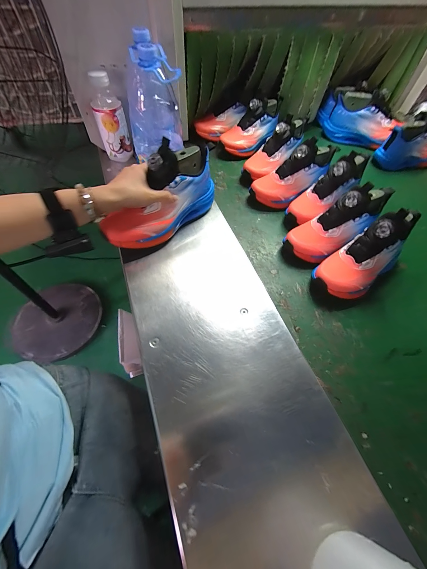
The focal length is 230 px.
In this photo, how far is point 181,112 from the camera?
60.0 cm

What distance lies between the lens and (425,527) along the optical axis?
288 millimetres

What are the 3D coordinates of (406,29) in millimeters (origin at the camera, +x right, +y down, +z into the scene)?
(561, -739, 674)

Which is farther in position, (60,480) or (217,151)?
(217,151)

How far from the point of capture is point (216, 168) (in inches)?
26.69

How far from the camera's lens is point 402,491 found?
1.001 ft

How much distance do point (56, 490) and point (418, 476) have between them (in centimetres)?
49.3

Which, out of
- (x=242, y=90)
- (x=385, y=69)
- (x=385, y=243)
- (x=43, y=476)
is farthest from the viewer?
(x=385, y=69)

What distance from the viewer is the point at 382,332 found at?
426 millimetres

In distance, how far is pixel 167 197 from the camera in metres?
0.433

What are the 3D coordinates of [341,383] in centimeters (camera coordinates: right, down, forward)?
(20.3, 15.8, 37.0)

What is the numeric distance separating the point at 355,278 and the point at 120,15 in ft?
2.376

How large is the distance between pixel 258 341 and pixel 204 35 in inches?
27.61

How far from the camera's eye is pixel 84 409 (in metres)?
0.402

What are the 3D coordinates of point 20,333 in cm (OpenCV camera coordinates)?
(-88.6, 22.7, 106.7)

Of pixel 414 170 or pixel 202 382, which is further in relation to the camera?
pixel 414 170

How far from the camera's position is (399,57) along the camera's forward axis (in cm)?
73.5

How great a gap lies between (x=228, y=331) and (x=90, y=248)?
0.282m

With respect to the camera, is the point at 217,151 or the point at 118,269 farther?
the point at 118,269

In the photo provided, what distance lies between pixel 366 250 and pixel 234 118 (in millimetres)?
582

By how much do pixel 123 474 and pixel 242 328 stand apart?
329mm

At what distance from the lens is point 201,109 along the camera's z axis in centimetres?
69.1

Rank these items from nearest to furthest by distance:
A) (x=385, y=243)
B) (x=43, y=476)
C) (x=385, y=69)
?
(x=43, y=476) → (x=385, y=243) → (x=385, y=69)
